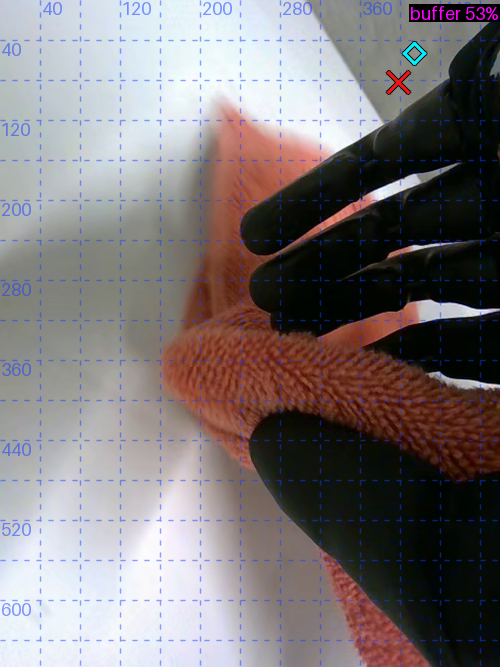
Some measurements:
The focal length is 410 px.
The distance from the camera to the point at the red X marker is 51 cm.
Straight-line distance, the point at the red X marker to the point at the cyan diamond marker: 3 cm.
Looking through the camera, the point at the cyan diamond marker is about 49 cm away.
